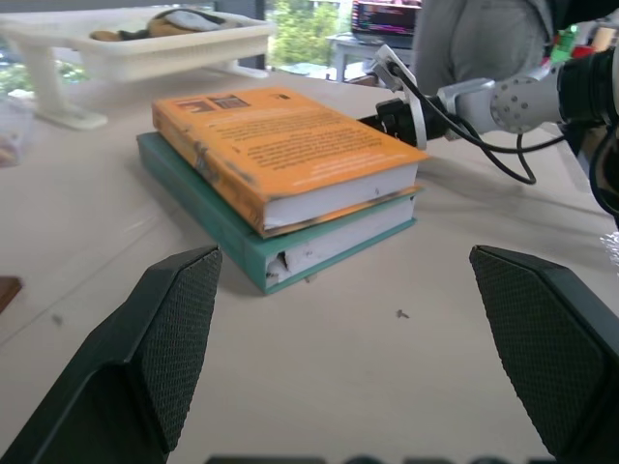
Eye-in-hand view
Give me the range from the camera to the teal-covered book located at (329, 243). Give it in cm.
Maybe 27.3 cm.
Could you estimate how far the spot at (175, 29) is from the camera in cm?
Roughly 55.2 cm from the viewpoint.
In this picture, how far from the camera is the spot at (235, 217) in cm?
Close to 27.0 cm.
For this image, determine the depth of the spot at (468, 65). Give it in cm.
Maybe 93.4 cm.
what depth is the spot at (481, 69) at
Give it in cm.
It's about 92.8 cm away.
